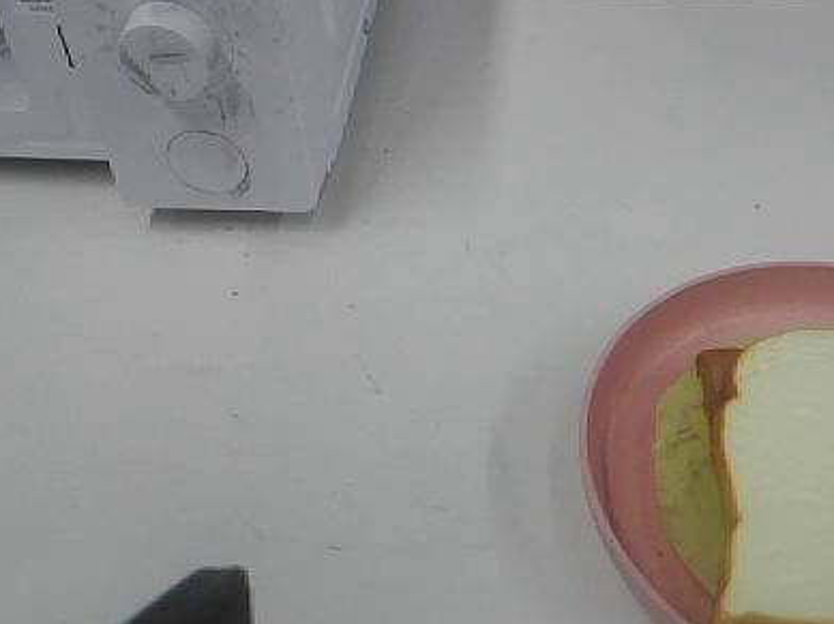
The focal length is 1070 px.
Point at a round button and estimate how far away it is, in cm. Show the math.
Location: (209, 164)
Opposite edges: (168, 161), (245, 161)
Span in the image = 245 - 168 = 77 px
Physical span ≈ 3.5 cm
Distance = focal length × physical span / span in the image = 1070 × 3.5 / 77 = 48.6 cm
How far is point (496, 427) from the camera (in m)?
0.440
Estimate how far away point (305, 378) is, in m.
0.458
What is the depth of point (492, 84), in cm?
61.9
